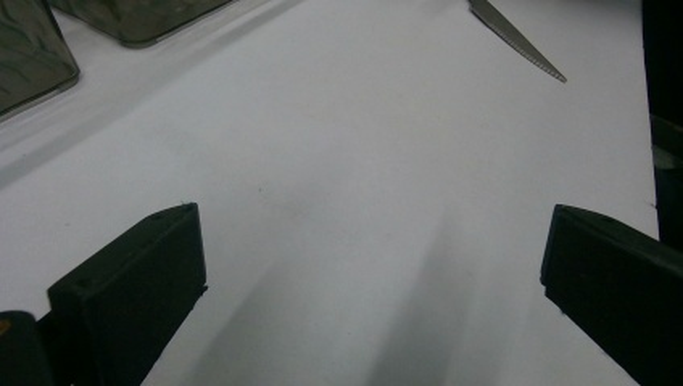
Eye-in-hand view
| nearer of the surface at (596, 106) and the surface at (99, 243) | surface at (99, 243) |
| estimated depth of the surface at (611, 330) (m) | 0.070 |
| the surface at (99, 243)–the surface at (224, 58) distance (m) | 0.118 |
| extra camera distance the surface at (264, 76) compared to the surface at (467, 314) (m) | 0.061 |
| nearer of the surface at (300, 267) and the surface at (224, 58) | surface at (300, 267) |
